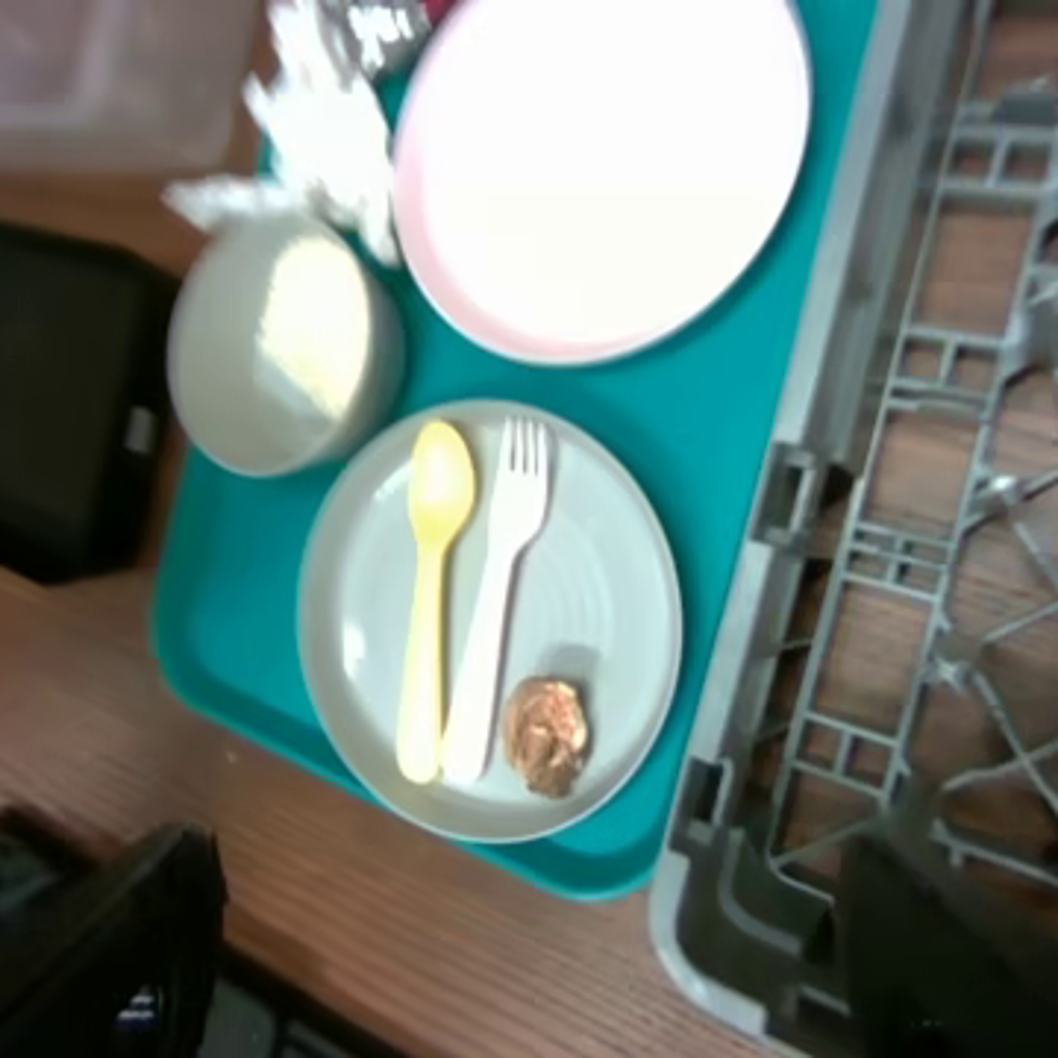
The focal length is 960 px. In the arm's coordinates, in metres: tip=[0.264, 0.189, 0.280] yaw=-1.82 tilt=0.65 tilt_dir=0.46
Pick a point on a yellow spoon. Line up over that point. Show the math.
Yellow spoon: at (439, 456)
Going straight down, the gripper lands at: (869, 658)
Error right in the picture: about -0.180 m
Error up in the picture: about 0.080 m
Picture right, in the arm's axes = (cos(yaw), sin(yaw)) = (cos(-1.82), sin(-1.82)) = (-0.247, -0.969)
Picture up, in the arm's axes = (-sin(yaw), cos(yaw)) = (0.969, -0.247)
Move = error right * picture right + error up * picture up = -0.180 * (-0.247, -0.969) + 0.080 * (0.969, -0.247) = (0.122, 0.155) m
Goal = tip + move = (0.264, 0.189) + (0.122, 0.155) = (0.386, 0.344) m
Distance to move = sqrt(0.122^2 + 0.155^2) = 0.197 m
Lined up before the move (within 0.02 m)? 0.197 >= 0.02, so no
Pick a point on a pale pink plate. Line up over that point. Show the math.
Pale pink plate: at (603, 130)
Going straight down, the gripper lands at: (869, 658)
Error right in the picture: about -0.106 m
Error up in the picture: about 0.219 m
Picture right, in the arm's axes = (cos(yaw), sin(yaw)) = (cos(-1.82), sin(-1.82)) = (-0.247, -0.969)
Picture up, in the arm's axes = (-sin(yaw), cos(yaw)) = (0.969, -0.247)
Move = error right * picture right + error up * picture up = -0.106 * (-0.247, -0.969) + 0.219 * (0.969, -0.247) = (0.238, 0.049) m
Goal = tip + move = (0.264, 0.189) + (0.238, 0.049) = (0.502, 0.238) m
Distance to move = sqrt(0.238^2 + 0.049^2) = 0.243 m
Lined up before the move (within 0.02 m)? 0.243 >= 0.02, so no
